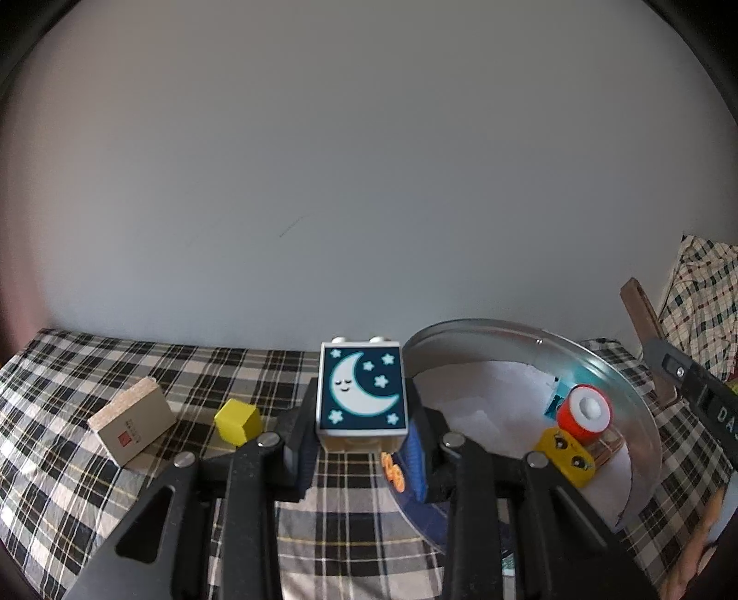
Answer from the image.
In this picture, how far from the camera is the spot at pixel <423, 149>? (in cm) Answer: 24.9
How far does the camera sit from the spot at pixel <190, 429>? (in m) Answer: 0.200
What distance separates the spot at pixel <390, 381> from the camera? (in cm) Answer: 9.9
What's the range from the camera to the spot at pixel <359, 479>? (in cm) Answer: 18.5
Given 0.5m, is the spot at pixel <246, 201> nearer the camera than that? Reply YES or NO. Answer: YES.
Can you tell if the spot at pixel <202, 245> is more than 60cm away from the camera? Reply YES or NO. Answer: NO.
